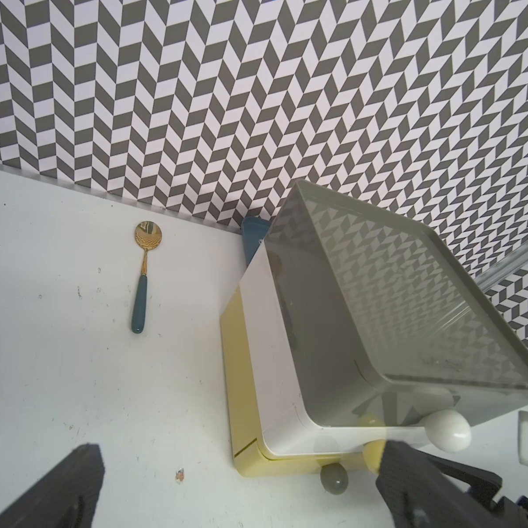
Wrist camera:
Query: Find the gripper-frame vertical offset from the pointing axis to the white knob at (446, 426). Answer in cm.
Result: 10.1 cm down.
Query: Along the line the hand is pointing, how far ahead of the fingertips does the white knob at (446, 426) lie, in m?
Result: 0.089 m.
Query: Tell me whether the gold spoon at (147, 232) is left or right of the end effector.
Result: Left.
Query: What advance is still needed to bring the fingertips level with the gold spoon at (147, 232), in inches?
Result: 15.4 in.
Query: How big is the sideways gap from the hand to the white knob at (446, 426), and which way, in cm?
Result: 16.3 cm to the right.
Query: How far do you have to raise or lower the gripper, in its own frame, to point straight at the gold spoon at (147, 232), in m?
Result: 0.058 m down.
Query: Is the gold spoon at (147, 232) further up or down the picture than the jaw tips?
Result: Up.
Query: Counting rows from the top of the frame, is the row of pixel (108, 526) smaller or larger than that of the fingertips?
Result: Larger.
